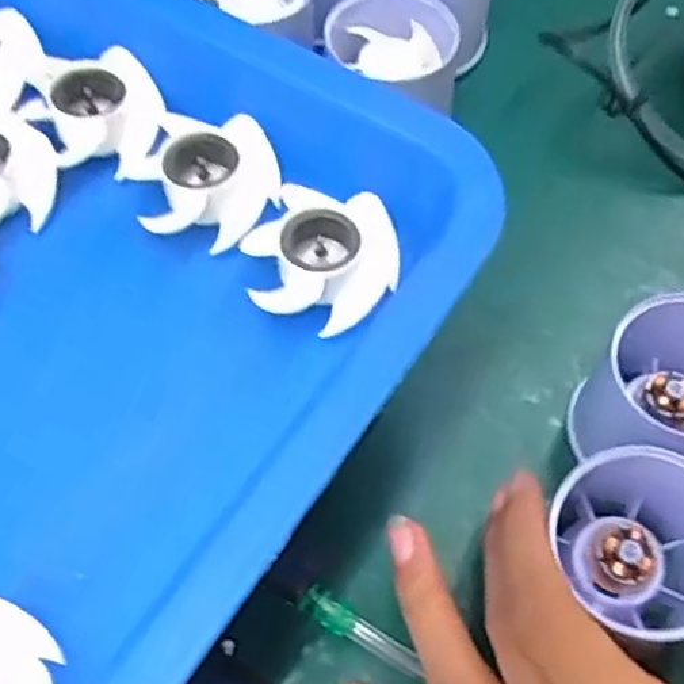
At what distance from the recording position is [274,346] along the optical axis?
247 millimetres

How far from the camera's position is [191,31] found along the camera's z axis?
0.272 m

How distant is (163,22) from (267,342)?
11.1cm

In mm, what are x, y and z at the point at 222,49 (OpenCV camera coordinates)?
(-36, -89, 267)

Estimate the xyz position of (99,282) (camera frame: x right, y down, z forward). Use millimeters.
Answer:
(-74, -18, 261)

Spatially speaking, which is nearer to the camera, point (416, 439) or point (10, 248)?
point (10, 248)

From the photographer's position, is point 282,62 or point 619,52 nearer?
point 282,62

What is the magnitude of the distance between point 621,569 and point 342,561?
0.091 metres

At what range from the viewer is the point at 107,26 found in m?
0.294

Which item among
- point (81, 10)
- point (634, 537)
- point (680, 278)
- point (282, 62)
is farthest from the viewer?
point (680, 278)

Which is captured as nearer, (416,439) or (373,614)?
(373,614)

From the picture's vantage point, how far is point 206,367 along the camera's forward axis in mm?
249

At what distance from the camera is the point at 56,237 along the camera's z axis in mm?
265

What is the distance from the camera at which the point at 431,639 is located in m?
0.232

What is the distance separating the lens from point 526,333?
32.5cm

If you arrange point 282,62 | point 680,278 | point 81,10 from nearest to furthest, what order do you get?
1. point 282,62
2. point 81,10
3. point 680,278

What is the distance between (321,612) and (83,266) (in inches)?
5.05

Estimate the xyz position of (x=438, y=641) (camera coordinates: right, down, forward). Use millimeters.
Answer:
(27, 84, 232)

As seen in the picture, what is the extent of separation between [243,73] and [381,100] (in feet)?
0.150

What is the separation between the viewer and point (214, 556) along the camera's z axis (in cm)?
20.1

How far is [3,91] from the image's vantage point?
0.913 feet

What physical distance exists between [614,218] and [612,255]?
0.019 m

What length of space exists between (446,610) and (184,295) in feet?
0.398
